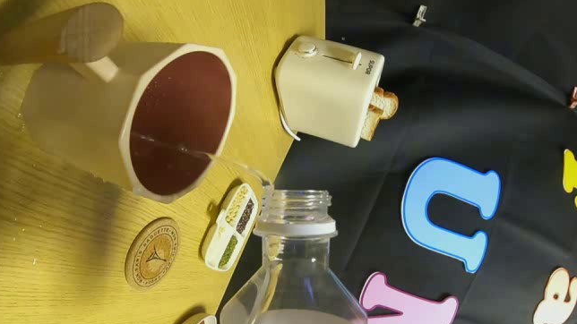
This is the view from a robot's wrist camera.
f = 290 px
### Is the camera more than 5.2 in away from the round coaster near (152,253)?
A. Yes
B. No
A.

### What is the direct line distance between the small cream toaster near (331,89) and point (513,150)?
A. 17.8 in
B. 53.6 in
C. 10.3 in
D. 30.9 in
D.

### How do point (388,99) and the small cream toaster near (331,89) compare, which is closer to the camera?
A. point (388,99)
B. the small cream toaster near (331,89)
B.

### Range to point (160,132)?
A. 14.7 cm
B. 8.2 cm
A.

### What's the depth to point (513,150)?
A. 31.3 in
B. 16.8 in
A.

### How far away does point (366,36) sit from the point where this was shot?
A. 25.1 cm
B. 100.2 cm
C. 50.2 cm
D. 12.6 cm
B.

